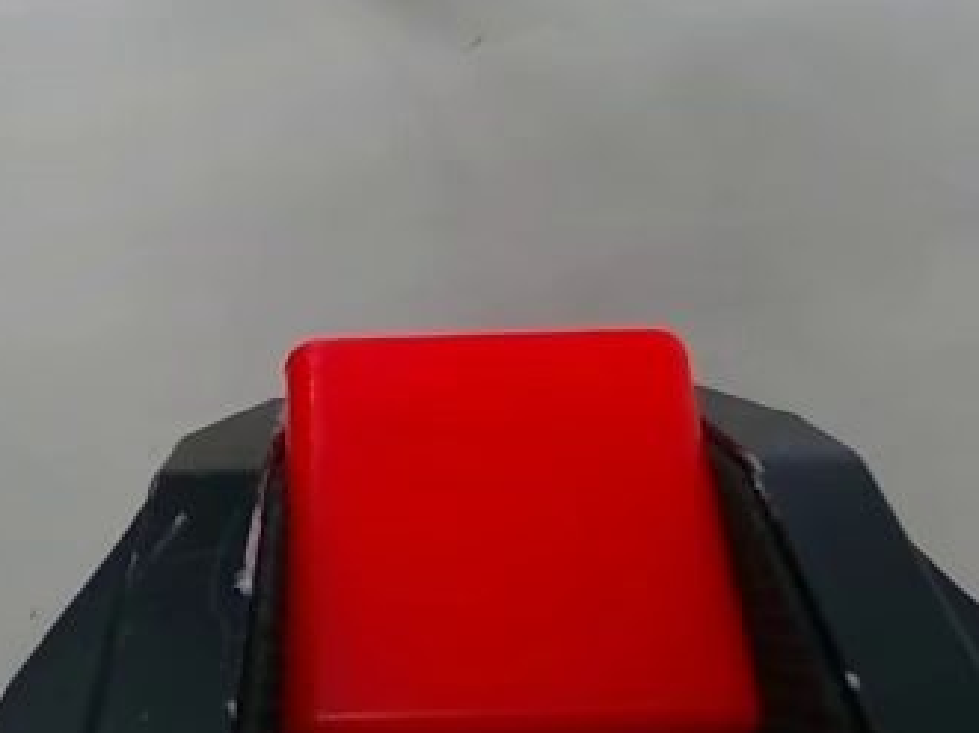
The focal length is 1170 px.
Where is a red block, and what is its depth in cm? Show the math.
Position in the image: (517, 669)
Opposite edges: (289, 596), (731, 596)
Size in the image = 731 - 289 = 442 px
Actual size ≈ 2.8 cm
Depth = focal length * actual size / size in the image = 1170 * 2.8 / 442 = 7.4 cm
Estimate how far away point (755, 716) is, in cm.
6.8
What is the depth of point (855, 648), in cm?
6.2
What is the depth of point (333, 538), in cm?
7.6
